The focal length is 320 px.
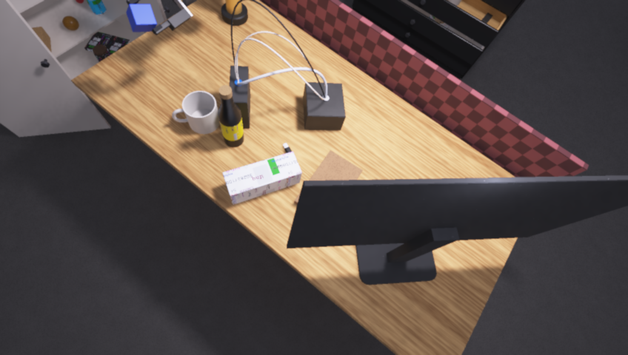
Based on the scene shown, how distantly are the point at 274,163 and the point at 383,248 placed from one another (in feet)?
1.263

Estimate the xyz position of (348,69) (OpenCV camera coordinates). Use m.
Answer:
(0.123, -0.385, 1.156)

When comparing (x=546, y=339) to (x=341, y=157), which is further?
(x=546, y=339)

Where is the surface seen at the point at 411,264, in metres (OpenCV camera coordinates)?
(0.268, 0.240, 0.892)

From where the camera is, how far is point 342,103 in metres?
0.992

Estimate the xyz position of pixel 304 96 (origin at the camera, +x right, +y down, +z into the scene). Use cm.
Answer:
(-3.2, -26.2, 104.7)

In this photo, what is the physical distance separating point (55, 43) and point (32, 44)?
485mm

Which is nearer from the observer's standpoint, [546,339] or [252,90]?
[252,90]

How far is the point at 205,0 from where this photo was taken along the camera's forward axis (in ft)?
3.933

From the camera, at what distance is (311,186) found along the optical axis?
0.395 meters

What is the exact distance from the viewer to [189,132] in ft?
3.196

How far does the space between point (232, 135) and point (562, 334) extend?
1.818 meters

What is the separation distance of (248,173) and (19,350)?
1267mm

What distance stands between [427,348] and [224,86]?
2.711ft

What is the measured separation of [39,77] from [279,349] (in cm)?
149.8

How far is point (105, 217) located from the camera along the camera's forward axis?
1516mm

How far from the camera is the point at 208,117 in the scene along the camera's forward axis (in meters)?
0.914

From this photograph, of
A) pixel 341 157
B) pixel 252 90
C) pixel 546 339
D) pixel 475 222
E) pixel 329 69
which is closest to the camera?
pixel 475 222

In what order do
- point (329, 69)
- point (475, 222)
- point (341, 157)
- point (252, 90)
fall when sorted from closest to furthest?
point (475, 222), point (341, 157), point (252, 90), point (329, 69)

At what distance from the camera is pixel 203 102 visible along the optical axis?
3.214 feet

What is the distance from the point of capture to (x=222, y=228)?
1565mm

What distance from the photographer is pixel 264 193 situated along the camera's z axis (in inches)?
36.11

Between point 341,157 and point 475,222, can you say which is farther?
point 341,157
